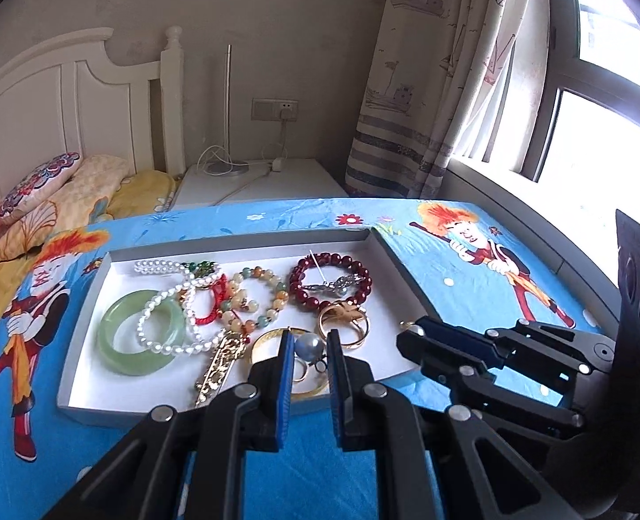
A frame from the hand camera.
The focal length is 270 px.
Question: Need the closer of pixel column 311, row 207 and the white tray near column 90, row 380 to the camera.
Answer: The white tray near column 90, row 380, by the look of it.

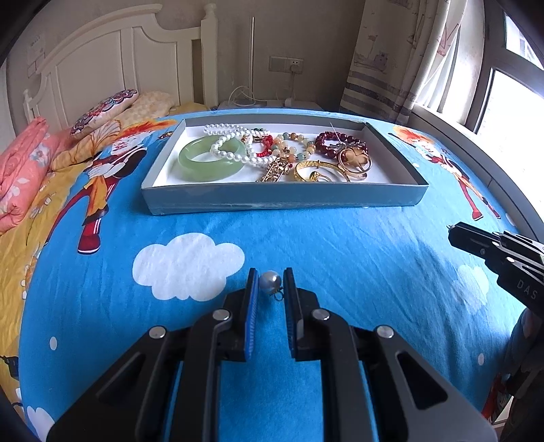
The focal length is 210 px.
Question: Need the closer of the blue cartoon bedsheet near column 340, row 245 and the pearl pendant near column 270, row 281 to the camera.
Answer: The pearl pendant, by the look of it.

